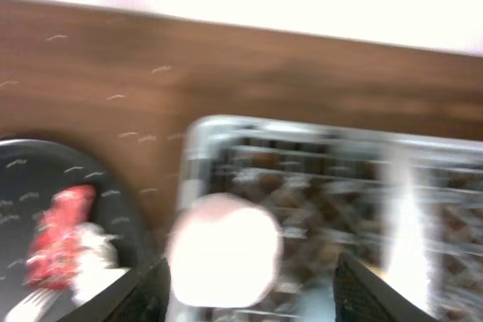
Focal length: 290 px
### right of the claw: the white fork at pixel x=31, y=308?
No.

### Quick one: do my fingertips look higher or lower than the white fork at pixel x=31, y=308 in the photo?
Higher.

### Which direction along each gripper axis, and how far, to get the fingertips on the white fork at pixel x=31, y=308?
Left: 27.1 cm, down: 24.7 cm and forward: 17.7 cm.

